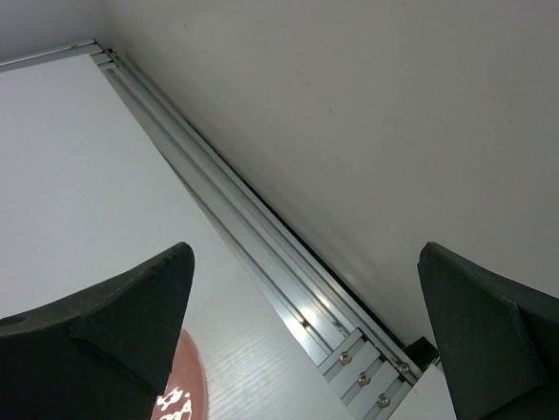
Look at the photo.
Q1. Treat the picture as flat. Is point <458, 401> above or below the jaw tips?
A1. below

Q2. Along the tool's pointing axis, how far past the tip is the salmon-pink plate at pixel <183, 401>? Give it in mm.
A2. 5 mm

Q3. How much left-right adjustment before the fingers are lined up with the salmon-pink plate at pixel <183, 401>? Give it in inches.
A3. left by 4.5 in

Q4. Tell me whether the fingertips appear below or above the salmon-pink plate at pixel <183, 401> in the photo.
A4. above

